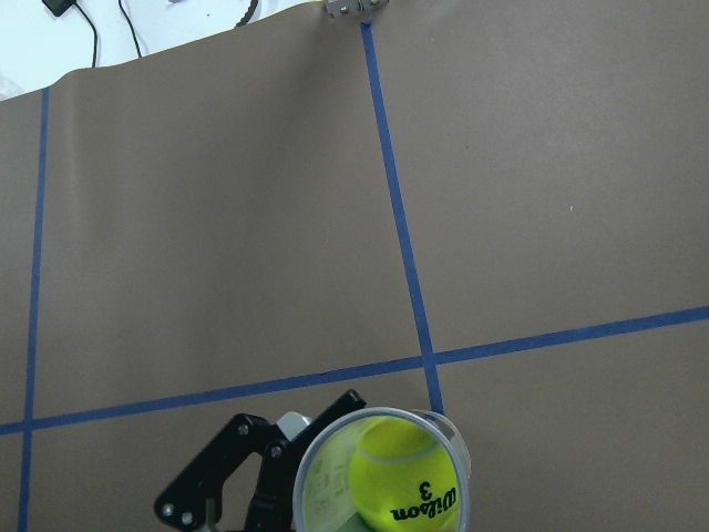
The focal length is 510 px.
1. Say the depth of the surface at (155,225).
53.3 cm
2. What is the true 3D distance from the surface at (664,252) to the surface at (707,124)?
12.2 cm
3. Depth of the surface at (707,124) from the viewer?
43.4 cm
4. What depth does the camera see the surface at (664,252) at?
41.5 cm
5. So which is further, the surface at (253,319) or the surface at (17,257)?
The surface at (17,257)
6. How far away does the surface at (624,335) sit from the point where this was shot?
40.5 cm
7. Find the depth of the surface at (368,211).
48.3 cm
